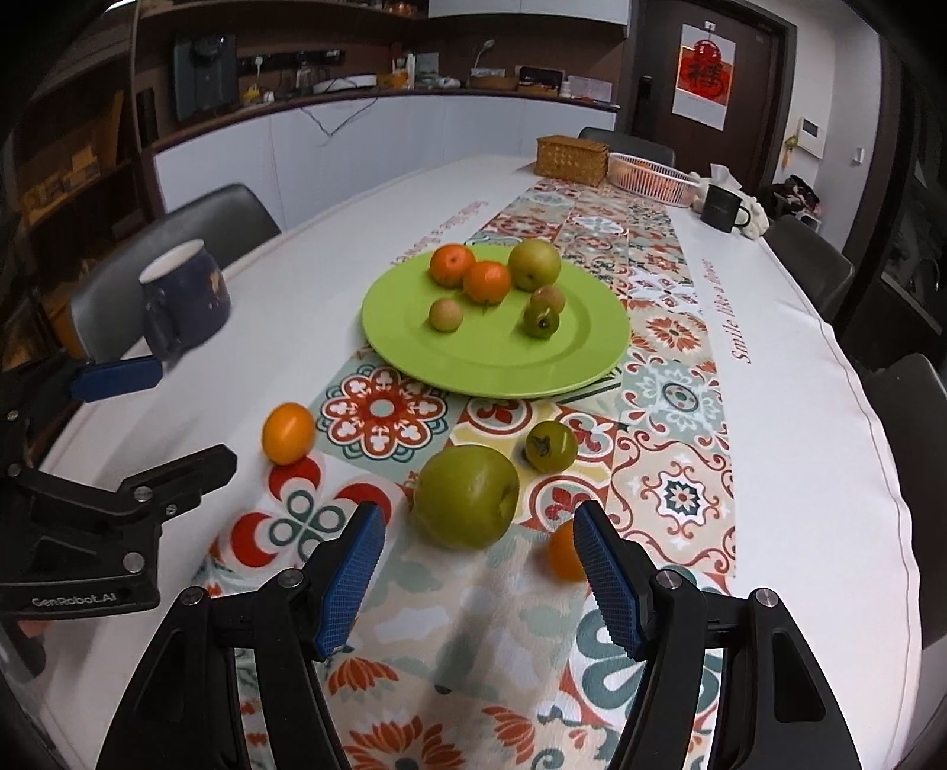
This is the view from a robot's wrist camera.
(1) Which is at less depth: the green plate or the yellow-green fruit at (550, 448)?
Solution: the yellow-green fruit
(2) To grasp the green apple at (468, 487), what opening width is needed?
Solution: 5 centimeters
(3) How wide do my fingers need to spread to hold the yellow-green fruit at (550, 448)?
Solution: 3 centimeters
